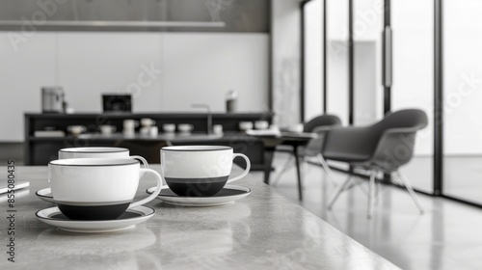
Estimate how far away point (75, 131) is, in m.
7.340
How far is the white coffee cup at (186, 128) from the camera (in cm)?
752.1
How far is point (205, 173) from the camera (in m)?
1.021
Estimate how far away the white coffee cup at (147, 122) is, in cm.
759.8
